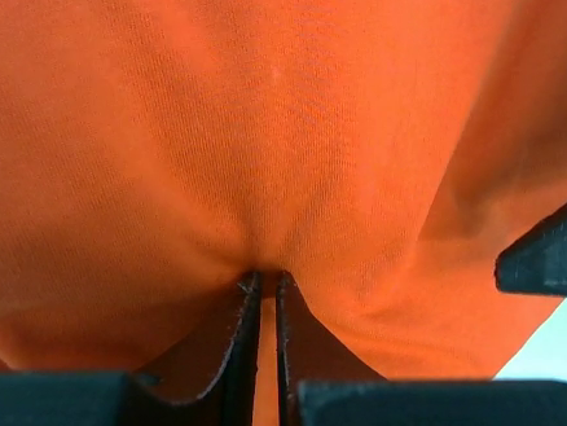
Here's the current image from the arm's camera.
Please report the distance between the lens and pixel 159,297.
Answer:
Roughly 0.129 m from the viewpoint.
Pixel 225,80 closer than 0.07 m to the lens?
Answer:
no
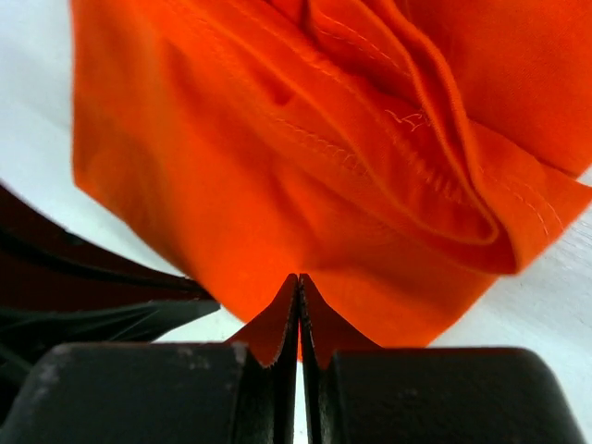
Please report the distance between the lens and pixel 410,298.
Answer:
Roughly 0.144 m from the viewpoint.
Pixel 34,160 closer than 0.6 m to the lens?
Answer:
yes
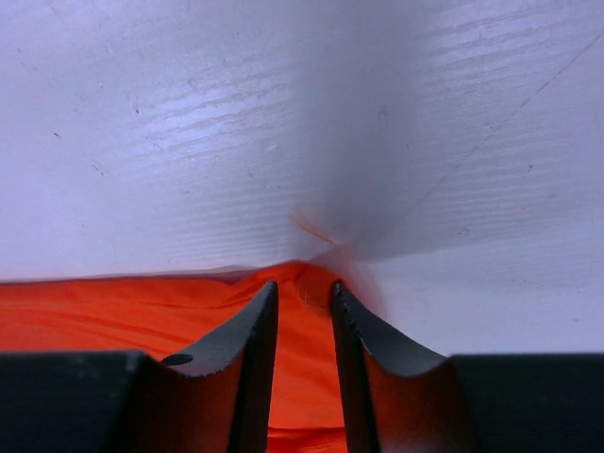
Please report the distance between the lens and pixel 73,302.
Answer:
Roughly 0.201 m from the viewpoint.
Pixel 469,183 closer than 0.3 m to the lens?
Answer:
yes
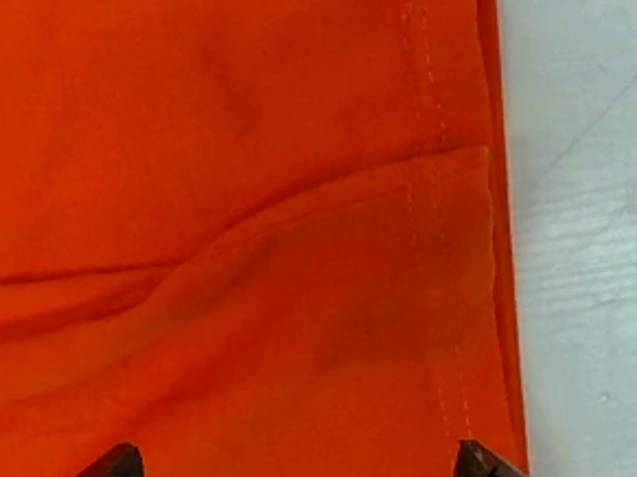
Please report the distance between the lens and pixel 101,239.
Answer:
Roughly 0.219 m from the viewpoint.
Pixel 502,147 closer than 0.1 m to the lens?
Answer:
no
